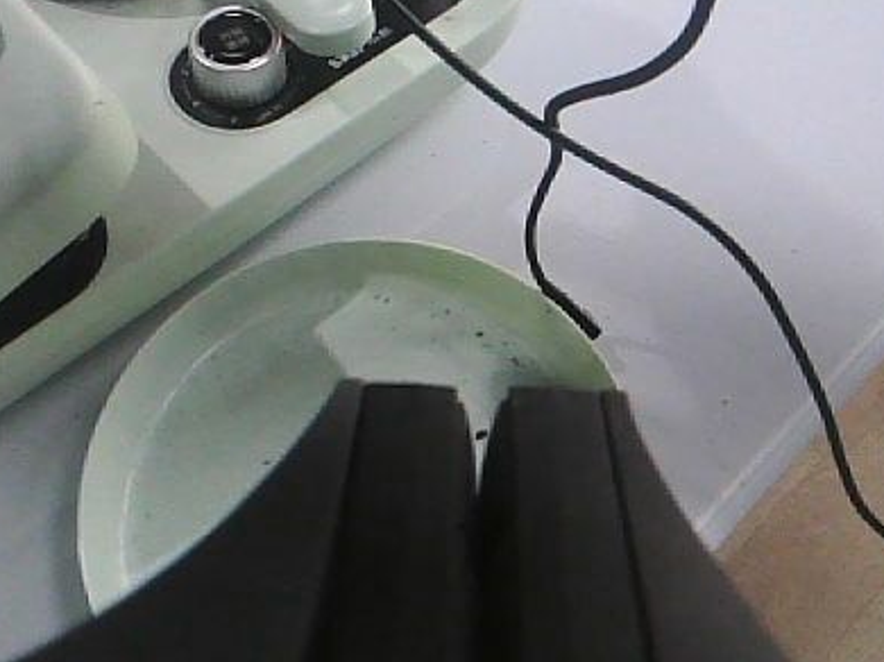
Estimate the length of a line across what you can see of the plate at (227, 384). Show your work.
True span ≈ 16.7 cm
Edges: (83, 477), (527, 286)
Apparent span = √((527 − 83)² + (477 − 286)²) = 483 px
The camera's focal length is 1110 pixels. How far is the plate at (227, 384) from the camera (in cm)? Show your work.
Depth = focal length × true span ÷ apparent span = 1110 × 16.7 ÷ 483 = 38.4 cm
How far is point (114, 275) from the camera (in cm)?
36.6
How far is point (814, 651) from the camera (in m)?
1.117
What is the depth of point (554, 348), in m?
0.412
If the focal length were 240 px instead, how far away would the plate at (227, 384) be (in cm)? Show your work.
Depth = focal length × true span ÷ apparent span = 240 × 16.7 ÷ 483 = 8.3 cm
